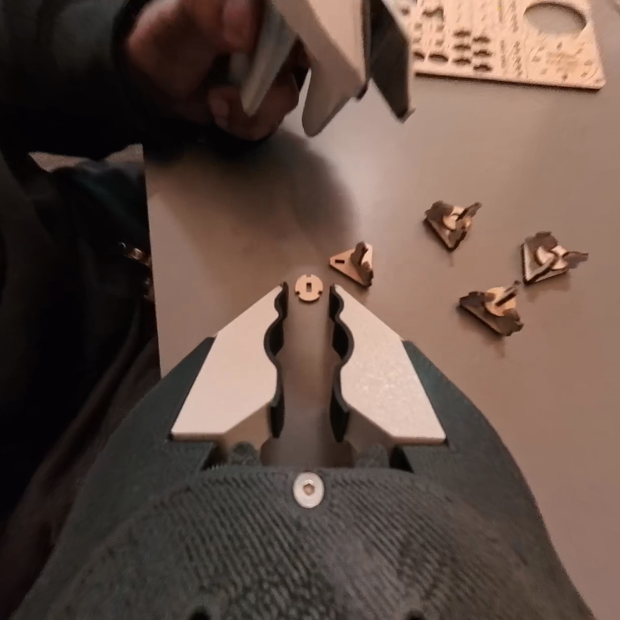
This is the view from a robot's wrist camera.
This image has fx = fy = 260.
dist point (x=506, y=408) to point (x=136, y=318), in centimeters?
28.7cm.

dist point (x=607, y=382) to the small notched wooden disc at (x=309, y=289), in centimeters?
17.4cm.

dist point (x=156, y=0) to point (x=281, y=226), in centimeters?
12.7cm.

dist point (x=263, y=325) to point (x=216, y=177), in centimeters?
15.0cm.

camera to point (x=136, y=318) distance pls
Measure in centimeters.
24.0cm.

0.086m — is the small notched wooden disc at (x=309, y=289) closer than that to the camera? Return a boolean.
False

